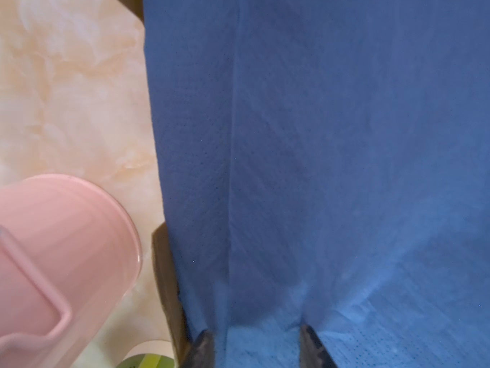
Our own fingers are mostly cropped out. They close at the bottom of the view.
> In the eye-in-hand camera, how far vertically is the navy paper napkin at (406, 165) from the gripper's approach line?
6.1 centimetres up in the tool frame.
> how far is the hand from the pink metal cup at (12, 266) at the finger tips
I'd put it at 9.2 centimetres.
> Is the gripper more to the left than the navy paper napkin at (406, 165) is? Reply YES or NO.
YES
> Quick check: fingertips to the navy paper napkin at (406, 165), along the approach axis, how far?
About 2.0 centimetres.
